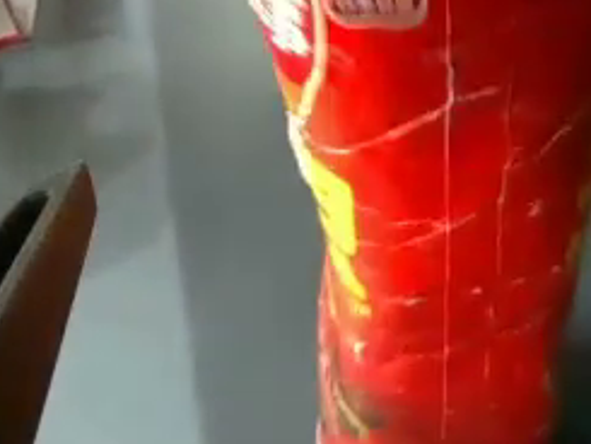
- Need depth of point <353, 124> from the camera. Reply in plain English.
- I'd estimate 11.1 cm.
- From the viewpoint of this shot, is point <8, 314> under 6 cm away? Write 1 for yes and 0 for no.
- 0
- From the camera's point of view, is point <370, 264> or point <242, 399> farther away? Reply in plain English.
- Probably point <242, 399>.
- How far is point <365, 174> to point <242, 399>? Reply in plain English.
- They're about 16.1 cm apart.
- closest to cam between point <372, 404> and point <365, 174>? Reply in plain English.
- The nearer one is point <365, 174>.
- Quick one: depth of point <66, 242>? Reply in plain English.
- The depth is 11.4 cm.
